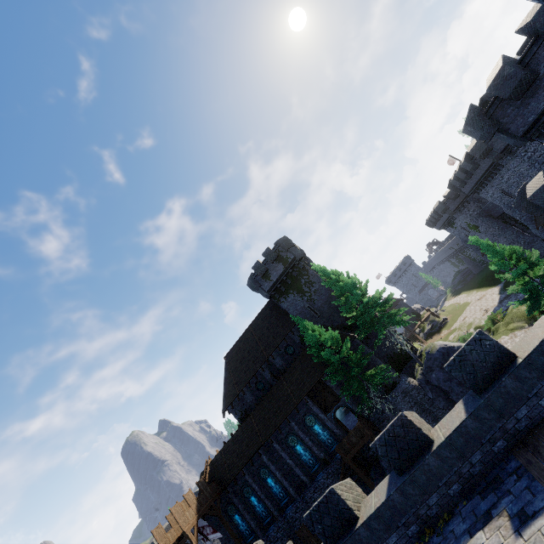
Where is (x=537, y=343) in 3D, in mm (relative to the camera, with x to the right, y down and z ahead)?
(6252, 1691, 6402)

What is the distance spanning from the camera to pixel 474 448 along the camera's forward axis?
21.5 feet

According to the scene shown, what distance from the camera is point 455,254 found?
75562 millimetres

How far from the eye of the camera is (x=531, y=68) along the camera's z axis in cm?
1448

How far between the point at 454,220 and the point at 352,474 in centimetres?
4645

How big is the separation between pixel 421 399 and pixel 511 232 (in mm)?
37824

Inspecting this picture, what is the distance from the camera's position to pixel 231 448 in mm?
32094

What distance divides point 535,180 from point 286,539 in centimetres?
3758

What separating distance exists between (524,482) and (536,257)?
22.8 metres

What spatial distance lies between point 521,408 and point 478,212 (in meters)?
53.2

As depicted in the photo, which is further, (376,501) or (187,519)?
(187,519)

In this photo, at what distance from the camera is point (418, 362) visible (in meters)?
23.8

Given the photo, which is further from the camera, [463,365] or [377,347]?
[377,347]

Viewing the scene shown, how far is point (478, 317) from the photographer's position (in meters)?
45.3

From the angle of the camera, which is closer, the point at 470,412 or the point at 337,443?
the point at 470,412

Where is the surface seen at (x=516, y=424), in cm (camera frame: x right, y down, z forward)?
(570, 356, 634)

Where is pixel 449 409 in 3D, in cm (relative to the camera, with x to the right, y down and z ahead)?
(1492, 1156, 2291)

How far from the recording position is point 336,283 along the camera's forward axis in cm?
2630

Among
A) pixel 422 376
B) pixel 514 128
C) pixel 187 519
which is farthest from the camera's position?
pixel 187 519

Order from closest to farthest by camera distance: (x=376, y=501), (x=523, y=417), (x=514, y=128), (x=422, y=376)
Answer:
(x=523, y=417) → (x=376, y=501) → (x=514, y=128) → (x=422, y=376)

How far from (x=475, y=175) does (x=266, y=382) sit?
124 ft

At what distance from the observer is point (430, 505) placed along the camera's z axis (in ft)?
22.1

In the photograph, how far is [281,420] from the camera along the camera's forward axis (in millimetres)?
29047
